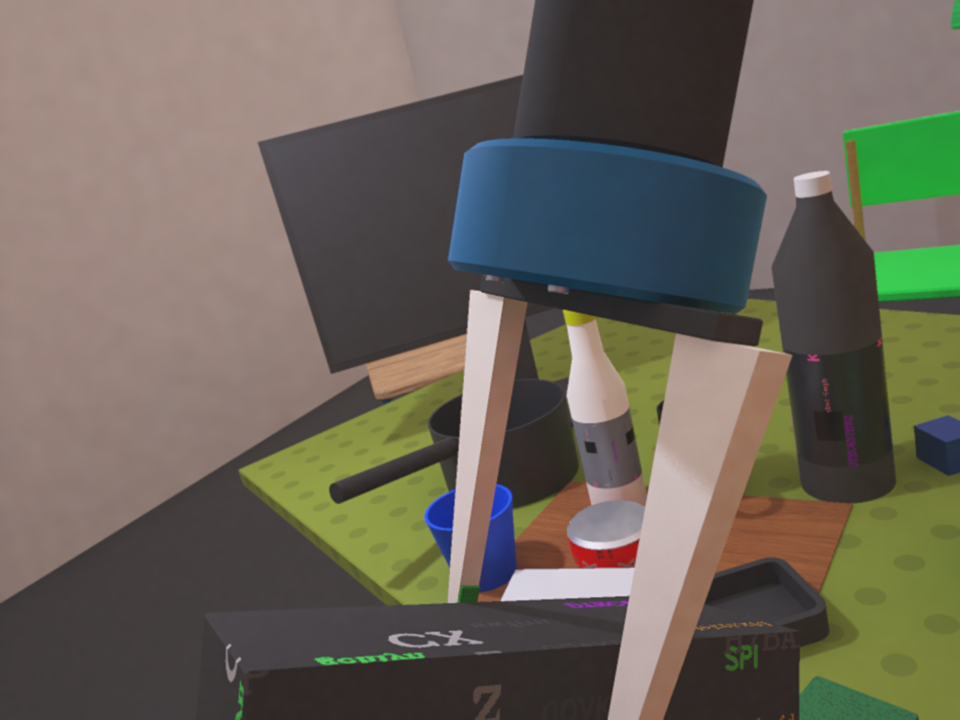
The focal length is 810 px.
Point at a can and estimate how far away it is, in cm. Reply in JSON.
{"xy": [606, 535], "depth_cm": 76.3}
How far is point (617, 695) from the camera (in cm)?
18.5
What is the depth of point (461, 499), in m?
0.27
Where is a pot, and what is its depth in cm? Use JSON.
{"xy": [524, 455], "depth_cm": 91.2}
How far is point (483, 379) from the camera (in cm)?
26.0
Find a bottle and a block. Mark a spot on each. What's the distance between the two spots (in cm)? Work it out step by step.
Bottle: pixel (833, 350), depth ≈ 73.4 cm
Block: pixel (939, 444), depth ≈ 78.5 cm
Difference across the image ≈ 15.4 cm
Depth difference = 78.5 − 73.4 = 5.1 cm
Straight-line distance = √(difference across the image² + depth difference²) = √(15.4² + 5.1²) = 16.2 cm
